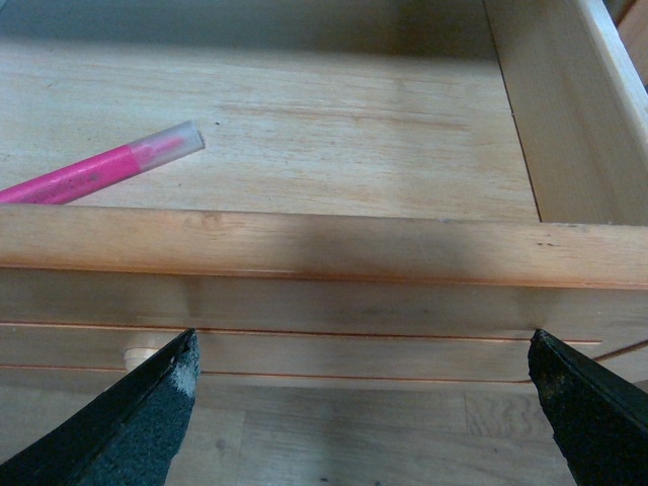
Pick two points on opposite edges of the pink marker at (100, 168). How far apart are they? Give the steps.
Real span ≈ 1.8 cm
Edges: (95, 155), (107, 186)
Span in the image = √((107 - 95)² + (186 - 155)²) = 33 px
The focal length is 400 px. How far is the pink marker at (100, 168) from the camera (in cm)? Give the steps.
Depth = focal length · real span / span in the image = 400 · 1.8 / 33 = 21.8 cm
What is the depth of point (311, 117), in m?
0.232
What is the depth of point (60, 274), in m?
0.079
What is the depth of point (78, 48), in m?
0.252
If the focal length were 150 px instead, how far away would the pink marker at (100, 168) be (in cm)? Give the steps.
Depth = focal length · real span / span in the image = 150 · 1.8 / 33 = 8.2 cm
